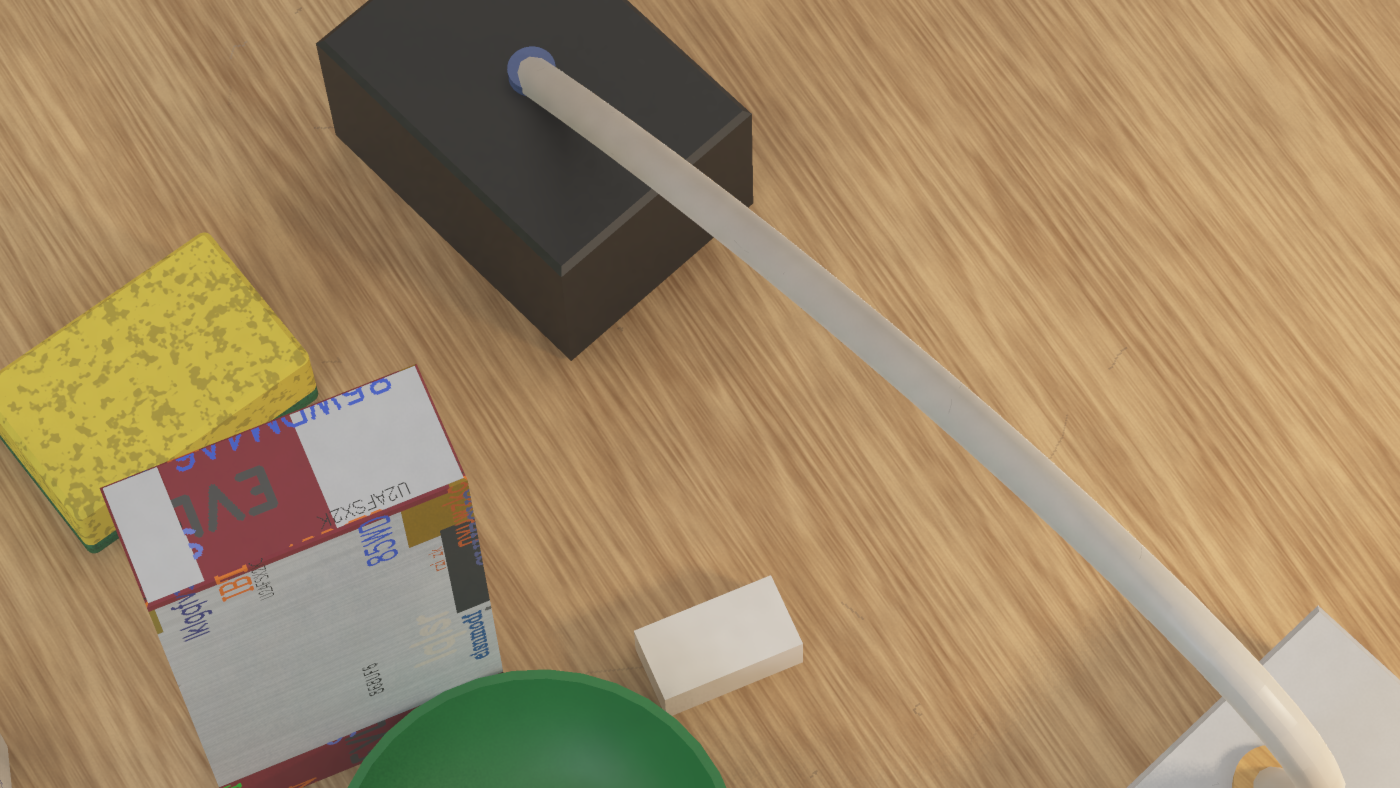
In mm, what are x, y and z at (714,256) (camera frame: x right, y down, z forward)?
(5, -45, 1317)

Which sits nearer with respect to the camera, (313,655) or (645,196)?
(313,655)

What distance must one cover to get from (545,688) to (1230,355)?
25.0 centimetres

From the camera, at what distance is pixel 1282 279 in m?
1.310

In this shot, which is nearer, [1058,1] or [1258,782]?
[1258,782]

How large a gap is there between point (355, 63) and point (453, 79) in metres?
0.031

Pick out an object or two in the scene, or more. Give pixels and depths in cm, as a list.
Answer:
- sponge (149, 382): 126.8 cm

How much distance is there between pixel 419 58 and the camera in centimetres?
127.3

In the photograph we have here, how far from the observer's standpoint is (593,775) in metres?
1.238

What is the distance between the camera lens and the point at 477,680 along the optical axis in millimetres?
1224

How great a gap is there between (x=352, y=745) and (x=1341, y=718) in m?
0.297

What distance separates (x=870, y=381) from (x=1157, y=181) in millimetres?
118

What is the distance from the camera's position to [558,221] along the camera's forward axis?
4.099 feet

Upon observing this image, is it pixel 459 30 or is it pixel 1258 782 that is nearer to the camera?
pixel 1258 782

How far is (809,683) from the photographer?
4.123 feet

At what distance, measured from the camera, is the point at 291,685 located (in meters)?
1.169

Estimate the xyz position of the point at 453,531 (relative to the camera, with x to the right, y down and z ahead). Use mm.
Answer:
(-68, 38, 1119)

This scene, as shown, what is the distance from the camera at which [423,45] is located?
4.184 ft
